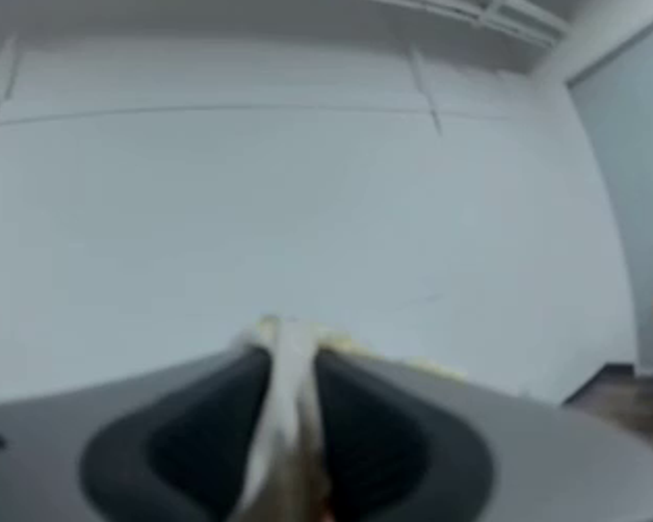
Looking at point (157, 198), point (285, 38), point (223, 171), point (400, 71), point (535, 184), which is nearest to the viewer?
point (157, 198)

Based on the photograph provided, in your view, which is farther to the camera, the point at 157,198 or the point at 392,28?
the point at 392,28

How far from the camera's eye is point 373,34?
1784 millimetres

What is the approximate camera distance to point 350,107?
1.61 m

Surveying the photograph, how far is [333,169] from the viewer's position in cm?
153.1

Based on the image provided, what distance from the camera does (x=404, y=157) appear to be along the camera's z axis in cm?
169.2

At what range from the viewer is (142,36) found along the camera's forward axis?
1258 millimetres

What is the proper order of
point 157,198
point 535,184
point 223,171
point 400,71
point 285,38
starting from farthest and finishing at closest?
1. point 535,184
2. point 400,71
3. point 285,38
4. point 223,171
5. point 157,198

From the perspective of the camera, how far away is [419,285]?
5.343ft

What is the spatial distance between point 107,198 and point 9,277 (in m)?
0.57

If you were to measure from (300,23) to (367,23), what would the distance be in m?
0.51

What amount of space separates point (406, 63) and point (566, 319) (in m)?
2.14

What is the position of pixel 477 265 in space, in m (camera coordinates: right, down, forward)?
(0.877, 0.045, 1.779)

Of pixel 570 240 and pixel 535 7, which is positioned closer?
pixel 535 7

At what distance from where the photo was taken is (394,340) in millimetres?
1547

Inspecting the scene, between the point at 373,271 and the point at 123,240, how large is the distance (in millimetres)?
1153

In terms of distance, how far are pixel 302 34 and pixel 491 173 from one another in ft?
5.02

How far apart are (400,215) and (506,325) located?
0.96 metres

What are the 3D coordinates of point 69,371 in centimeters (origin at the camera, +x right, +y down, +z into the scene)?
(-102.7, 50.7, 104.6)

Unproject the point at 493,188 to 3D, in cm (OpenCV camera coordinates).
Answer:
(110.7, -43.9, 191.2)

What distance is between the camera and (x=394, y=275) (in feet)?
5.20

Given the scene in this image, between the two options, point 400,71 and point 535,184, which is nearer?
point 400,71

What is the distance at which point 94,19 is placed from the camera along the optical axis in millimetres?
1161
